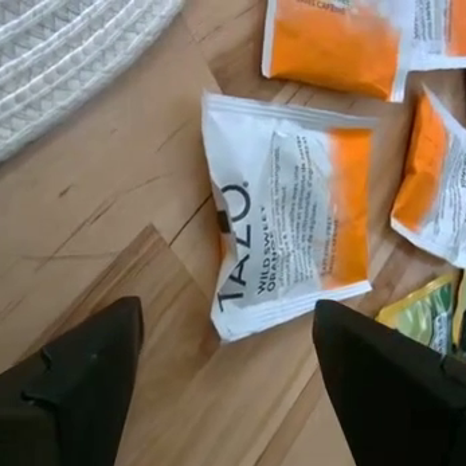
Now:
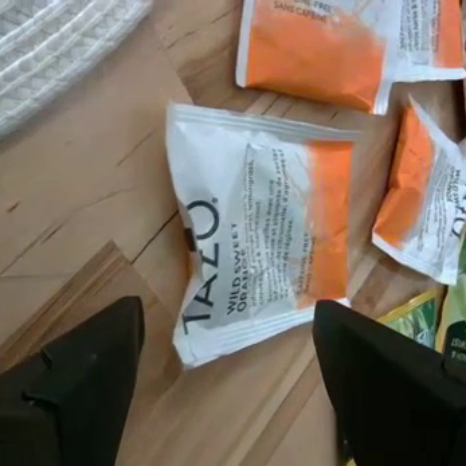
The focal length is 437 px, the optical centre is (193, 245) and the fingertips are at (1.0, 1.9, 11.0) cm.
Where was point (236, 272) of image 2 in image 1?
[266, 253]
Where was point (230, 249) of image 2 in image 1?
[260, 230]
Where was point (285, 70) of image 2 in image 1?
[307, 61]
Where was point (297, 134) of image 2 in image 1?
[319, 122]
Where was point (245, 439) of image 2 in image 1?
[274, 416]
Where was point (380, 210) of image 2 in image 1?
[398, 195]
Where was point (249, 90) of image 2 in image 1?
[273, 80]
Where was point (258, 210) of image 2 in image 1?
[284, 194]
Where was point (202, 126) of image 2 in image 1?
[233, 115]
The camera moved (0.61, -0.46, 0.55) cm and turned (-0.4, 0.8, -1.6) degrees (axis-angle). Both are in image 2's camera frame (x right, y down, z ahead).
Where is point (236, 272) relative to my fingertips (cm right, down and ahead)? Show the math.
Same point in image 1: (266, 253)
Lens distortion: small
Corrected for the turn = (266, 253) rotated by (0.4, -0.8, 1.6) degrees = (260, 252)
Disparity in x = 260 - 236 = 24 px
Pixels from centre = 260 - 193 = 67 px
Depth = (focal length * move right - pixels from centre * move ahead) / disparity = (437 * 0.61 - 67 * 0.55) / 24 = (266.57 - 36.85) / 24 = 229.72 / 24 = 9.6 cm
Right of the camera = (x - centre x) * depth / focal length = (236 - 193) * 9.6 / 437 = 0.9 cm
Down from the camera = (y - centre y) * depth / focal length = (272 - 245) * 9.6 / 437 = 0.6 cm
Offset = (right, down, depth) - fingertips = (0.9, 0.6, 9.6) - (1.0, 1.9, 11.0) = (-0.1, -1.3, -1.4) cm
Between the fingers? maybe
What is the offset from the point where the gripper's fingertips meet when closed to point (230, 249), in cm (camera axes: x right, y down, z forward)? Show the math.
Same point in image 1: (260, 230)
Lens distortion: small
Corrected for the turn = (260, 230) rotated by (0.4, -0.8, 1.6) degrees = (254, 229)
Disparity in x = 254 - 230 = 24 px
Pixels from centre = 254 - 193 = 61 px
Depth = (focal length * move right - pixels from centre * move ahead) / disparity = (437 * 0.61 - 61 * 0.55) / 24 = (266.57 - 33.55) / 24 = 233.02 / 24 = 9.7 cm
Right of the camera = (x - centre x) * depth / focal length = (230 - 193) * 9.7 / 437 = 0.8 cm
Down from the camera = (y - centre y) * depth / focal length = (249 - 245) * 9.7 / 437 = 0.1 cm
Offset = (right, down, depth) - fingertips = (0.8, 0.1, 9.7) - (1.0, 1.9, 11.0) = (-0.2, -1.8, -1.3) cm
Between the fingers? no
